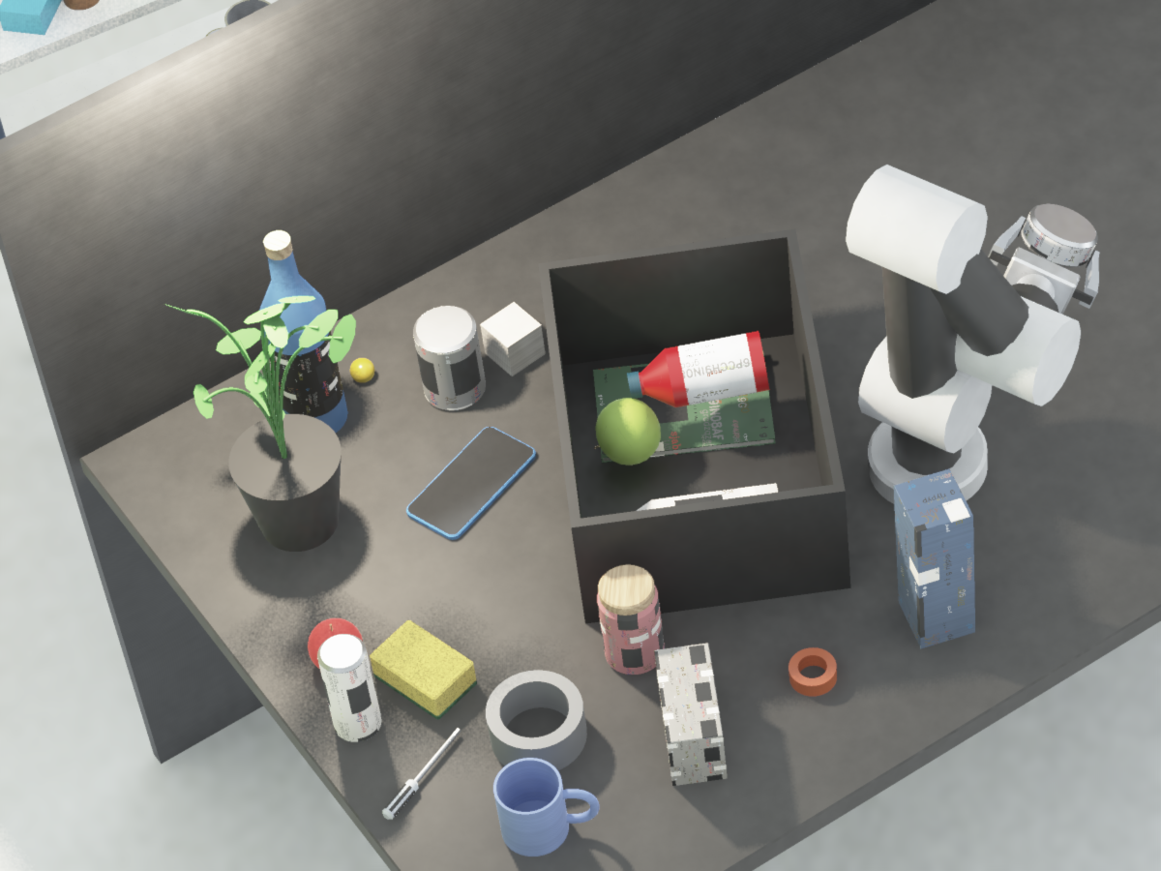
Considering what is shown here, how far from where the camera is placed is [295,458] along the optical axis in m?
4.186

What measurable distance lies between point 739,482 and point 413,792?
552 mm

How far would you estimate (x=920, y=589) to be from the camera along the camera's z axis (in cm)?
399.5

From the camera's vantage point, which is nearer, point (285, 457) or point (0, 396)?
point (285, 457)

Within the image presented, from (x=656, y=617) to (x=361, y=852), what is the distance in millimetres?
848

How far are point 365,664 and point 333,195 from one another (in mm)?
652

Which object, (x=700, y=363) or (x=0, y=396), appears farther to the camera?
(x=0, y=396)

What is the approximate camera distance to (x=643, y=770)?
4001mm

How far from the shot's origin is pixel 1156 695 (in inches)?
187.76

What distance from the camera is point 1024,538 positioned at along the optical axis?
13.655ft

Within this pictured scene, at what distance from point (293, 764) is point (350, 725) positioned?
0.809 meters

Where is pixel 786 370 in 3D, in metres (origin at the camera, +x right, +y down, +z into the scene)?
(0.242, -0.077, 4.356)

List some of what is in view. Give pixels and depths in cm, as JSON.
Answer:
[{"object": "can", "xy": [1059, 235], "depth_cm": 426.9}, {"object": "ball", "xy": [362, 370], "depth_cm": 438.7}]

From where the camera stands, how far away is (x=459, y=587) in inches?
164.98

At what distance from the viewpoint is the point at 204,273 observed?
431.2 cm

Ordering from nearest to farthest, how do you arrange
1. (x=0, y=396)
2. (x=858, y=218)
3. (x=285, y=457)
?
(x=858, y=218) → (x=285, y=457) → (x=0, y=396)

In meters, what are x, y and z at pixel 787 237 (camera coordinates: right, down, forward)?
(0.238, -0.228, 4.267)

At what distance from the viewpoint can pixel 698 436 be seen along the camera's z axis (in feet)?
14.069
